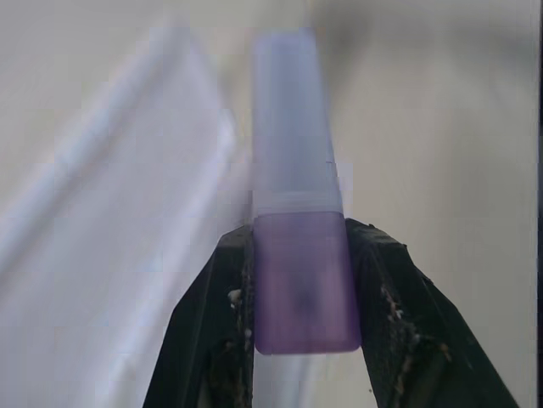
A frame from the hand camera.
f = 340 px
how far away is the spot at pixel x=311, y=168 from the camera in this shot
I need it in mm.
The depth is 102 mm.

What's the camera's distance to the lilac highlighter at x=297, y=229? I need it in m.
I'd estimate 0.090 m.

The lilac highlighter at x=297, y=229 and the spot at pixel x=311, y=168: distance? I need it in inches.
About 0.9 in, straight-line.

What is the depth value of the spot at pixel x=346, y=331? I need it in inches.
3.1 in from the camera.

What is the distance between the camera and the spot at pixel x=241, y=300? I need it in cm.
Depth: 6.6 cm.

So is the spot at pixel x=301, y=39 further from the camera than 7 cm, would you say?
yes

